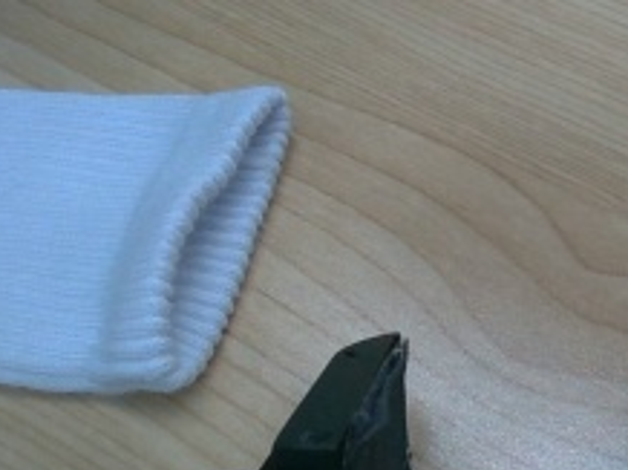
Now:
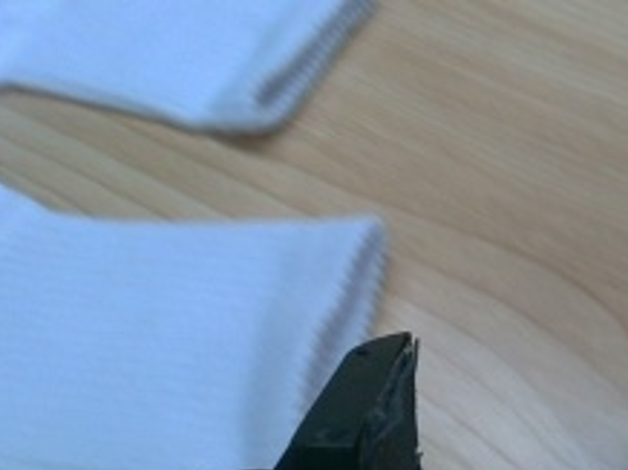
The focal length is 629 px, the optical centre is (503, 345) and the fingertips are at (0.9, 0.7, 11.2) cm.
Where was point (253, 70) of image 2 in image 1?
out of view
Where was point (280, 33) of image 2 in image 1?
out of view
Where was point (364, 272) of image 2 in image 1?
[261, 149]
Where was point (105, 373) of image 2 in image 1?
out of view
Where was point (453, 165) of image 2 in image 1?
[373, 50]
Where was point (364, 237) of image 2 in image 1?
[264, 110]
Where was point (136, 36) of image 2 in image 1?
out of view
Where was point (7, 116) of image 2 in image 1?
out of view
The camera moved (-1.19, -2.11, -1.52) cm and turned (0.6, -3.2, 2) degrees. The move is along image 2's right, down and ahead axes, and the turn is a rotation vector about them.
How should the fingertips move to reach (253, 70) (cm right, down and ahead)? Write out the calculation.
In image 1: out of view, so can't triangulate
Depth by eye ≈ 18.2 cm
Right of the camera = (x − centre x) × depth / focal length = (253 − 503) × 18.2 / 629 = -7.2 cm
Down from the camera = (y − centre y) × depth / focal length = (70 − 345) × 18.2 / 629 = -8.0 cm
From the fingertips = (right, down, depth) − fingertips = (-7.2, -8.0, 18.2) − (0.9, 0.7, 11.2) = (-8.1, -8.7, 7.0) cm
Would the fingertips close on that exact spot? no
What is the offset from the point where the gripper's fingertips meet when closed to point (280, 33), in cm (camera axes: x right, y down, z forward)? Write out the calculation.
In image 1: out of view, so can't triangulate
Depth by eye ≈ 18.7 cm
Right of the camera = (x − centre x) × depth / focal length = (280 − 503) × 18.7 / 629 = -6.6 cm
Down from the camera = (y − centre y) × depth / focal length = (33 − 345) × 18.7 / 629 = -9.3 cm
From the fingertips = (right, down, depth) − fingertips = (-6.6, -9.3, 18.7) − (0.9, 0.7, 11.2) = (-7.5, -10.0, 7.5) cm
Would the fingertips close on that exact spot? no
